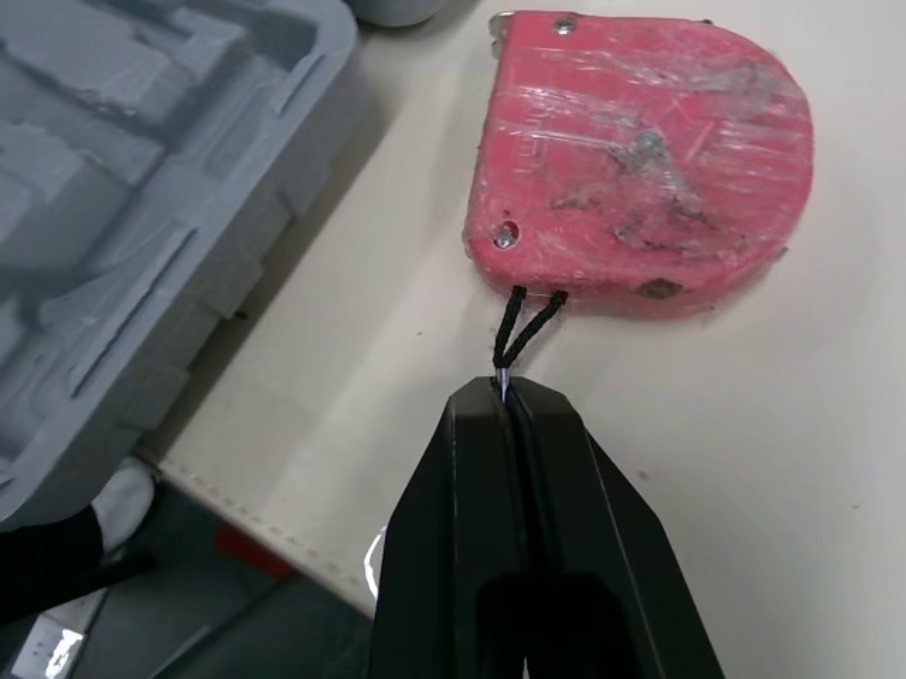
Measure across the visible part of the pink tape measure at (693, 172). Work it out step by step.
Physical span ≈ 5.7 cm
Endpoints: (480, 143), (810, 188)
Span in pixels = sqrt((810 - 480)^2 + (188 - 143)^2) = 333 px
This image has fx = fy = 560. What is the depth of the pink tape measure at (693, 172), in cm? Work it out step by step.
Distance = focal length * physical span / span in pixels = 560 * 5.7 / 333 = 9.6 cm
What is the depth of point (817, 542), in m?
0.085
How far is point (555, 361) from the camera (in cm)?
10.0
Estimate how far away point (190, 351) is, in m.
0.101
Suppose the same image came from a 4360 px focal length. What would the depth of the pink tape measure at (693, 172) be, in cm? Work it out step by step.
Distance = focal length * physical span / span in pixels = 4360 * 5.7 / 333 = 74.6 cm
